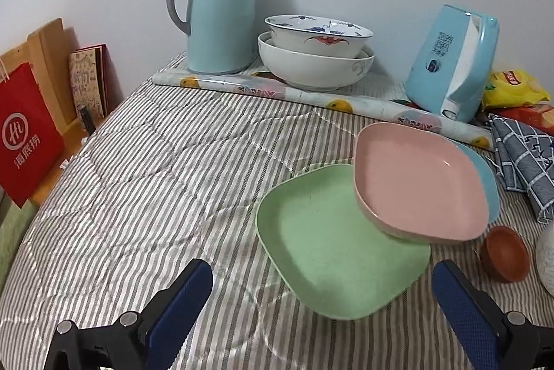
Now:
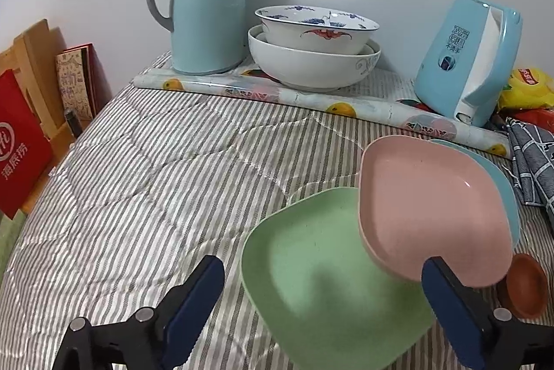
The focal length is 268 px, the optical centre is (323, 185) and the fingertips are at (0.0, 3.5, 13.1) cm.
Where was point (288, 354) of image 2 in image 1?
[297, 296]
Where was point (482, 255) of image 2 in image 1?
[462, 220]
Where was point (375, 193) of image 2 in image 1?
[368, 170]
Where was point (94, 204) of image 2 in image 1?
[118, 180]
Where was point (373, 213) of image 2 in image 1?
[366, 184]
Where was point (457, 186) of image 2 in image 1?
[439, 166]
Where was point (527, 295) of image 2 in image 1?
[510, 262]
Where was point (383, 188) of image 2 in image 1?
[375, 166]
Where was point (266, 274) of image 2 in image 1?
[276, 233]
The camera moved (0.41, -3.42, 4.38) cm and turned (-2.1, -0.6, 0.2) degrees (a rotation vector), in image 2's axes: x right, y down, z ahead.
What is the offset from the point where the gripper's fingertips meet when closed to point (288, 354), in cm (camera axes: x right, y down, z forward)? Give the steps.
Match in image 1: (297, 296)
Lens distortion: too large to triangulate
Estimated depth ≈ 14.2 cm
Right of the camera ≈ -2.1 cm
Down from the camera ≈ 10.5 cm
Offset = (right, down, depth) − fingertips = (-2.1, 10.5, 14.2) − (0.0, 3.5, 13.1) = (-2.1, 7.0, 1.1) cm
Between the fingers? no
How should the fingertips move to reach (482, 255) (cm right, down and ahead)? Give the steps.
Match in image 1: (462, 220)
Lens distortion: too large to triangulate
Estimated depth ≈ 18.8 cm
Right of the camera ≈ 13.2 cm
Down from the camera ≈ 5.8 cm
Offset = (right, down, depth) − fingertips = (13.2, 5.8, 18.8) − (0.0, 3.5, 13.1) = (13.2, 2.3, 5.7) cm
Between the fingers? no
